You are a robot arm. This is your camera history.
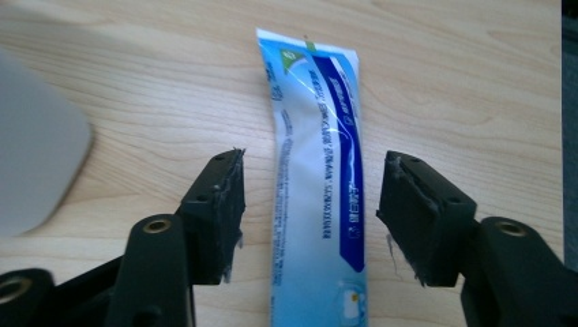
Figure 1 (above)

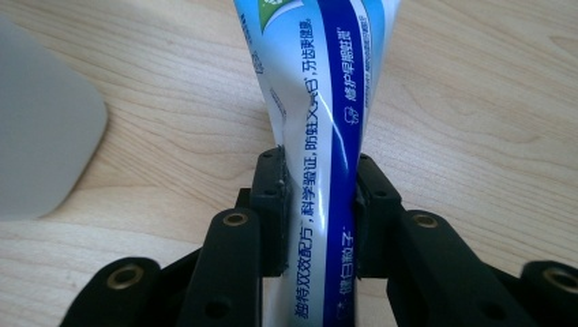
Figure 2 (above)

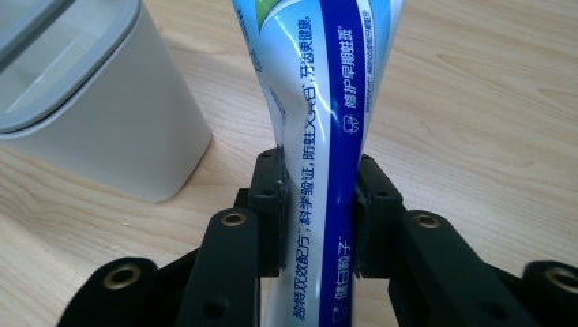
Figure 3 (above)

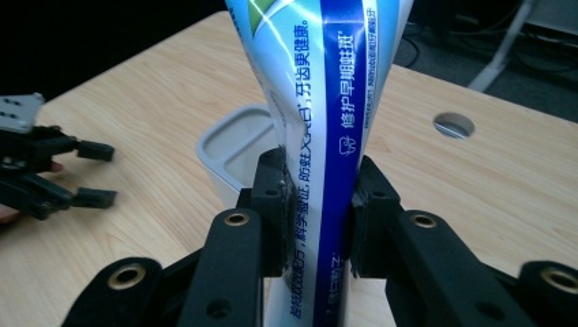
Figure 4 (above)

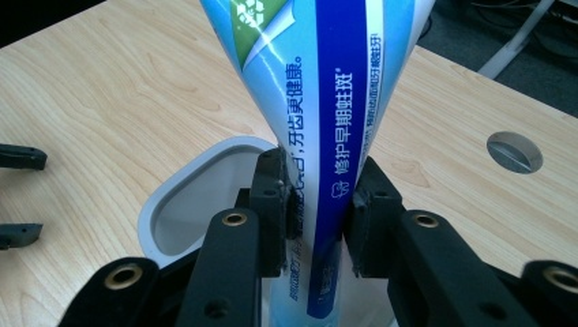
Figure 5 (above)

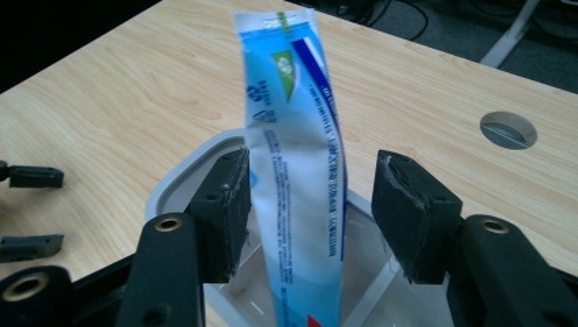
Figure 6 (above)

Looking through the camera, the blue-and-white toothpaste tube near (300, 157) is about 0.12 m away.
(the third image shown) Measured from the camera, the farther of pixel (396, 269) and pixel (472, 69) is pixel (472, 69).
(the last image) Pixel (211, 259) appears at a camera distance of 0.08 m.
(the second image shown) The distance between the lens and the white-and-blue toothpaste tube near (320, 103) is 0.08 m.
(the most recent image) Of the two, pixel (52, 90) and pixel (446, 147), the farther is pixel (52, 90).
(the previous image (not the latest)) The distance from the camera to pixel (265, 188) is 0.08 m.
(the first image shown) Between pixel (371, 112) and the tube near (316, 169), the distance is 0.06 m.
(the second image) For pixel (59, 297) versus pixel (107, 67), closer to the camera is pixel (59, 297).
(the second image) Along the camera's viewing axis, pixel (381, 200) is 0.07 m out.
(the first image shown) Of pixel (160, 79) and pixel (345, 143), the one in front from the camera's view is pixel (345, 143).
